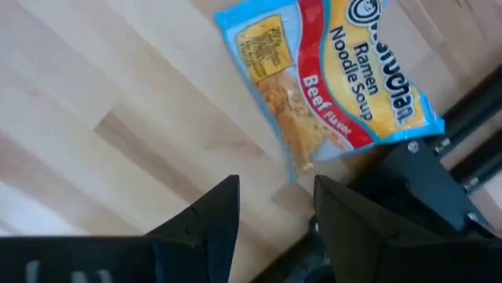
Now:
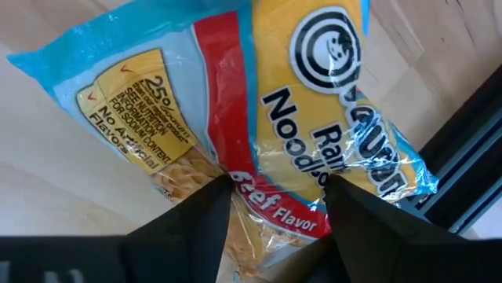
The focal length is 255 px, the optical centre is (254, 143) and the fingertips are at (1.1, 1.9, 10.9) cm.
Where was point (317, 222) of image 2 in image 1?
[352, 129]
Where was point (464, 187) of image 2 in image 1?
[472, 145]
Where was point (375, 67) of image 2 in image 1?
[406, 46]
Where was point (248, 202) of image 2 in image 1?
[311, 104]
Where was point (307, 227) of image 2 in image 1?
[344, 130]
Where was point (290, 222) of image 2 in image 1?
[334, 123]
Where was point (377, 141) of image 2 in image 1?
[395, 66]
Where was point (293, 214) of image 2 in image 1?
[337, 117]
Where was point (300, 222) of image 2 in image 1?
[340, 125]
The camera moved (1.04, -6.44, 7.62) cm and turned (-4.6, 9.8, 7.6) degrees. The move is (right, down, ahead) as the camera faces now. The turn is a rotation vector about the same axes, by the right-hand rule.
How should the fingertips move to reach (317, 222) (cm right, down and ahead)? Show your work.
Match in image 1: (352, 129)
Lens distortion: small
Corrected for the turn = (352, 129) rotated by (4.6, -9.8, -7.6) degrees = (301, 100)
Disparity in y = 100 - 222 = -122 px
Pixels from centre = 100 - 143 = -43 px
Depth = (focal length × move down - pixels from centre × move ahead) / disparity = (255 × (-6.44) - (-43) × 7.62) / (-122) = (-1642.2 - (-327.66)) / (-122) = -1314.54 / (-122) = 10.8 cm
Right of the camera = (x - centre x) × depth / focal length = (317 - 254) × 10.8 / 255 = 2.7 cm
Down from the camera = (y - centre y) × depth / focal length = (222 - 143) × 10.8 / 255 = 3.3 cm
From the fingertips = (right, down, depth) - fingertips = (2.7, 3.3, 10.8) - (1.1, 1.9, 10.9) = (1.6, 1.4, -0.1) cm
If I closed now, would that point be between the fingertips? maybe
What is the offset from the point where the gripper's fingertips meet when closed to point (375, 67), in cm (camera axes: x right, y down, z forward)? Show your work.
Match in image 1: (406, 46)
Lens distortion: small
Corrected for the turn = (406, 46) rotated by (4.6, -9.8, -7.6) degrees = (342, 15)
Disparity in y = 15 - 67 = -52 px
Pixels from centre = 15 - 143 = -128 px
Depth = (focal length × move down - pixels from centre × move ahead) / disparity = (255 × (-6.44) - (-128) × 7.62) / (-52) = (-1642.2 - (-975.36)) / (-52) = -666.84 / (-52) = 12.8 cm
Right of the camera = (x - centre x) × depth / focal length = (375 - 254) × 12.8 / 255 = 6.1 cm
Down from the camera = (y - centre y) × depth / focal length = (67 - 143) × 12.8 / 255 = -3.8 cm
From the fingertips = (right, down, depth) - fingertips = (6.1, -3.8, 12.8) - (1.1, 1.9, 10.9) = (5.0, -5.7, 1.9) cm
If I closed now, would that point be between the fingertips? no
